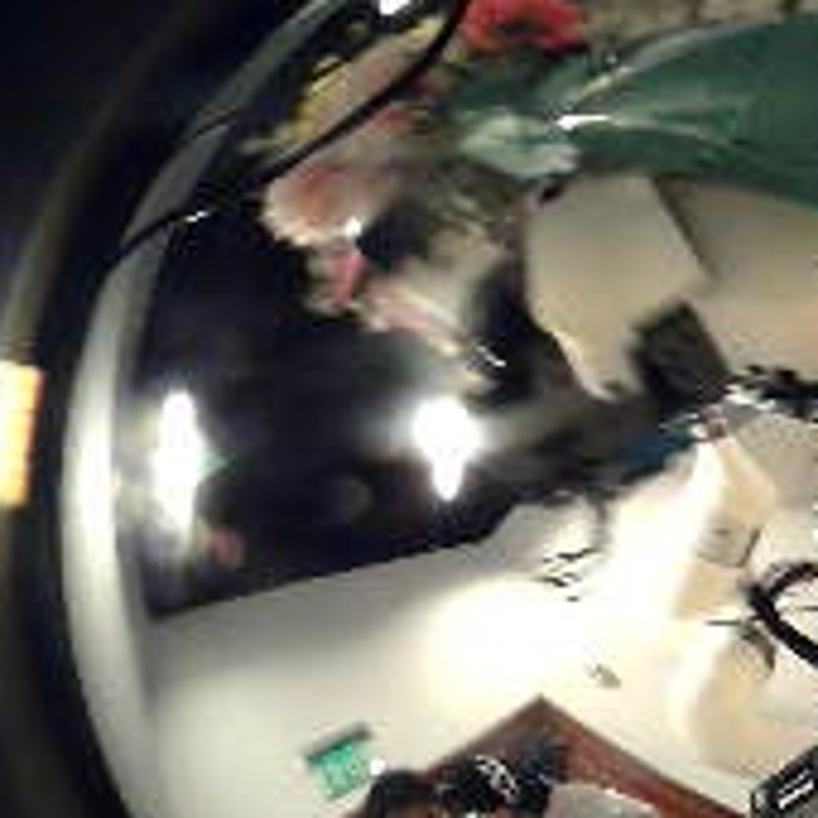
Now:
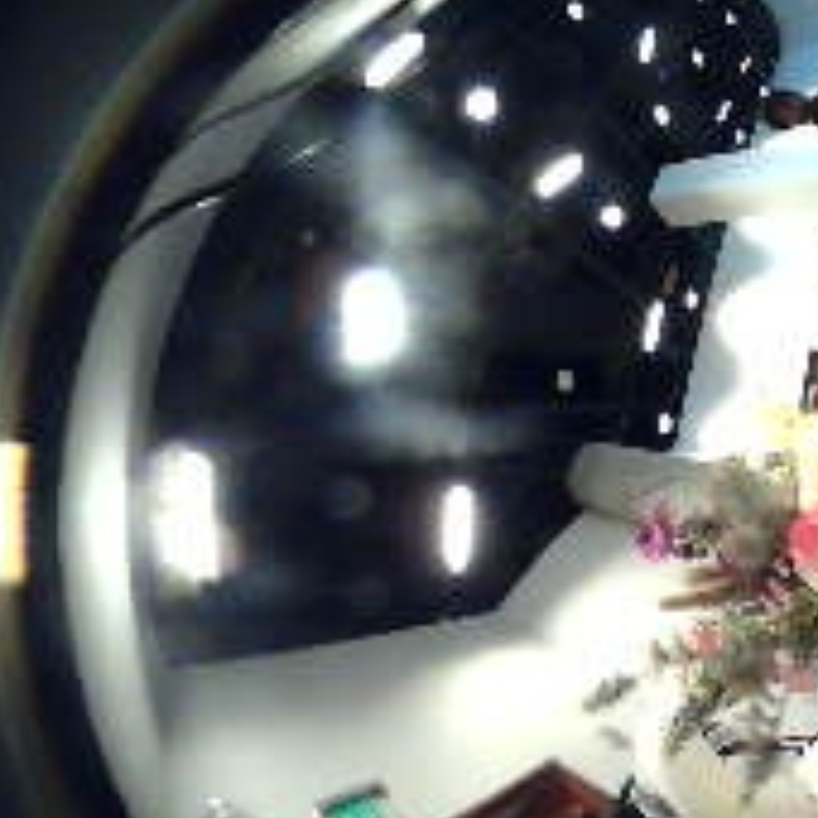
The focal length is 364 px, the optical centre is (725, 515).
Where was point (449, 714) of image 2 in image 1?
[436, 649]
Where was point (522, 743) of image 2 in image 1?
[509, 681]
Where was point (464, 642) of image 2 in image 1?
[452, 572]
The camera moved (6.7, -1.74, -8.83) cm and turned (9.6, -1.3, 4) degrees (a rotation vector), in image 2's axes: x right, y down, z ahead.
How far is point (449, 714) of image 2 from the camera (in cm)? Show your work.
Match in image 1: (436, 649)
Lens distortion: too large to triangulate
Depth ≈ 153.2 cm
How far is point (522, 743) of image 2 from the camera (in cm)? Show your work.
Match in image 1: (509, 681)
Lens distortion: too large to triangulate
Depth ≈ 152.5 cm
